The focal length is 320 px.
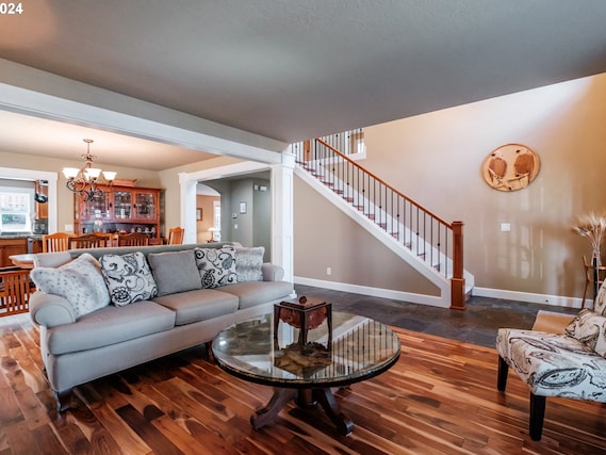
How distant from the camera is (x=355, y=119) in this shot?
3663 mm

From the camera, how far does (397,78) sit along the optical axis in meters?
2.62

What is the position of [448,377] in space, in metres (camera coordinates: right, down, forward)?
(1.10, 1.13, 2.33)

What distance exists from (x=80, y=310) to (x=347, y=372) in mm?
2013

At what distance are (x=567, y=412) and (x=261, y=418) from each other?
6.07 ft

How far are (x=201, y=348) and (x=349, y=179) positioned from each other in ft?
14.3

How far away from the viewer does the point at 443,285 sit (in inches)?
172

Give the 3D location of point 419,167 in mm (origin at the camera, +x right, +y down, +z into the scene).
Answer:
(2074, -1060, 5533)

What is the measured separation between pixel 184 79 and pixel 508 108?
4614 millimetres

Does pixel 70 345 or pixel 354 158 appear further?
pixel 354 158

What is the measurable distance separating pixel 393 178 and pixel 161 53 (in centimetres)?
445

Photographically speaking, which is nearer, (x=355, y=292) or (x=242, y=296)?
(x=242, y=296)

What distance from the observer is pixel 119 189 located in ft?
21.4

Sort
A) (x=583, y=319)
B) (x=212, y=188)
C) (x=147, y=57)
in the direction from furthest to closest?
1. (x=212, y=188)
2. (x=147, y=57)
3. (x=583, y=319)

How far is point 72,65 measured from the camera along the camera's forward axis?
8.23ft

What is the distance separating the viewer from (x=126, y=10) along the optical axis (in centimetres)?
183

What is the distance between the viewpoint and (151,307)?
2607mm

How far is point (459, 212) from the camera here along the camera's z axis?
5.13 meters

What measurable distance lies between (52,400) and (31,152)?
4.97 m

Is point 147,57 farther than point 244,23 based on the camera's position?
Yes

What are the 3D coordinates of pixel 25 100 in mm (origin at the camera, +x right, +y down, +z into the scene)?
(-2142, -980, 2531)

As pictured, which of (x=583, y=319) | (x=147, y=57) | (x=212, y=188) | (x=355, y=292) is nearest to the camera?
(x=583, y=319)

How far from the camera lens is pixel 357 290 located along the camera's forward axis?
528 cm
